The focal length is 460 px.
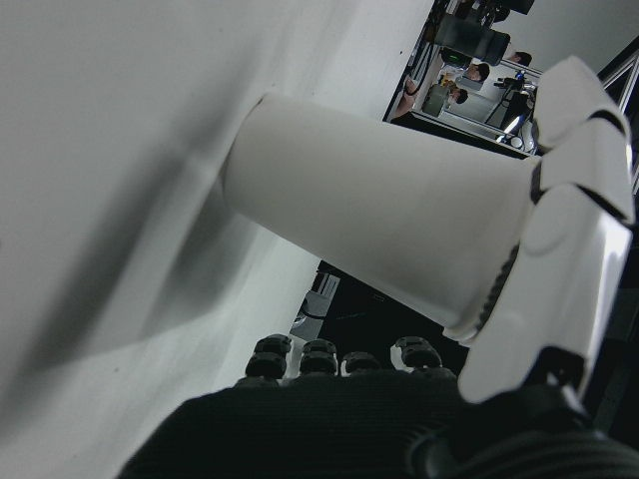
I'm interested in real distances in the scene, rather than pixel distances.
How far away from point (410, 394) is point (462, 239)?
0.064 metres

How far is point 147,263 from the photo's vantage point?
0.148 m

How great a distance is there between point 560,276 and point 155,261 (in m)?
0.120

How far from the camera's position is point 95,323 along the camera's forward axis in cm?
13.3

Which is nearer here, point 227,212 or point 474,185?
point 474,185

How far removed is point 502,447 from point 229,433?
0.049 meters

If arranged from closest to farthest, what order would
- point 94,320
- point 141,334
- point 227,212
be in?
1. point 94,320
2. point 141,334
3. point 227,212

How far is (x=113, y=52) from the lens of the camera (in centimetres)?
9.6

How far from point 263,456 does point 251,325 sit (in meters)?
0.257

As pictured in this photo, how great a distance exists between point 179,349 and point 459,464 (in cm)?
15.8

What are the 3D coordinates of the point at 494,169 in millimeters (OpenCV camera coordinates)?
(55, -23, 147)

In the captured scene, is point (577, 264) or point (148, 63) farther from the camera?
point (148, 63)

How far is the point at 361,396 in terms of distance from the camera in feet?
0.307

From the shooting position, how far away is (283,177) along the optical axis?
165 millimetres

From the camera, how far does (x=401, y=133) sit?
0.163 metres

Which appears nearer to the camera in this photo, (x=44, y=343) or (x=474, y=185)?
(x=44, y=343)

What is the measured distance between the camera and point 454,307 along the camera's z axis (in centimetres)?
15.0

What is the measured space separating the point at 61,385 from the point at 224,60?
0.347ft

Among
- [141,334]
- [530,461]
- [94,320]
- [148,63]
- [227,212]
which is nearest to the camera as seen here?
[530,461]

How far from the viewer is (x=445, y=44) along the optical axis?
109.2 centimetres

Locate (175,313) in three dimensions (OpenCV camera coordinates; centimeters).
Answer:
(-5.9, 2.9, 18.8)

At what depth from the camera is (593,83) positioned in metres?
0.104

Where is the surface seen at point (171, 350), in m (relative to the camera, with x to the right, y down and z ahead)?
(-0.065, 0.047, 0.202)
